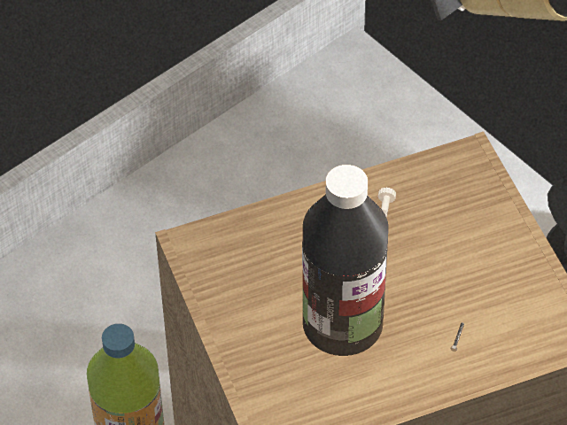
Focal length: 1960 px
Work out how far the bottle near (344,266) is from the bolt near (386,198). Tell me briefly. Best guess: 0.2 m.
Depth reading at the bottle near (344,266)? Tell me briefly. Looks like 1.4 m.
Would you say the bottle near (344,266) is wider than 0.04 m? yes
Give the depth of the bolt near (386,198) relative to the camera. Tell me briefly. Estimated at 1.6 m.
